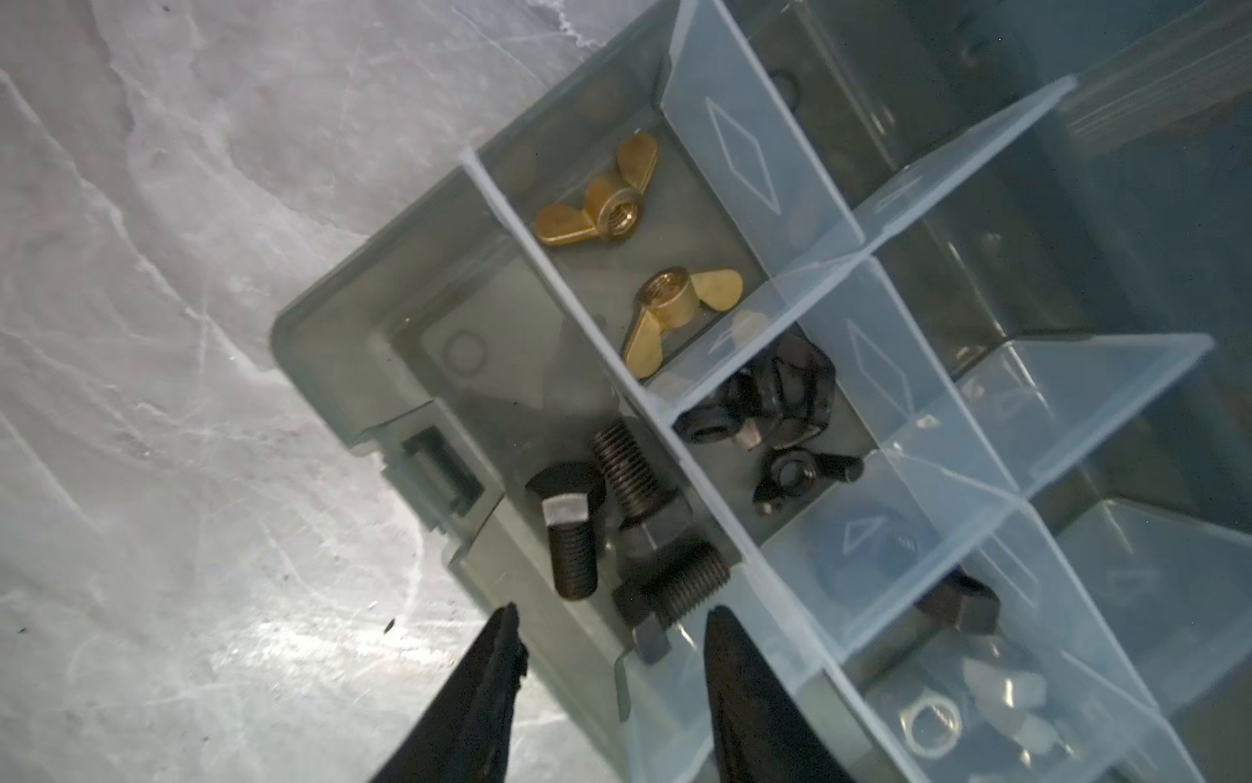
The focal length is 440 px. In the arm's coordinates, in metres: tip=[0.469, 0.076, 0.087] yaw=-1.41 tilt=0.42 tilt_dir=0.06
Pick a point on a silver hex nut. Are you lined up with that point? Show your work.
Silver hex nut: pixel (934, 728)
Spot straight below the gripper: (600, 532)
Error right in the image ≈ 0.124 m
Error up in the image ≈ -0.075 m
Image right, in the arm's axes = (cos(yaw), sin(yaw)) = (cos(-1.41), sin(-1.41)) = (0.160, -0.987)
Image up, in the arm's axes = (-sin(yaw), cos(yaw)) = (0.987, 0.160)
Move = error right × image right + error up × image up = 0.124 × (0.160, -0.987) + (-0.075) × (0.987, 0.160) = (-0.054, -0.134) m
Target = tip + move = (0.469, 0.076) + (-0.054, -0.134) = (0.415, -0.058) m
Distance to move = √((-0.054)² + (-0.134)²) = 0.144 m
Lined up (within 0.02 m)? 0.144 ≥ 0.02, so no
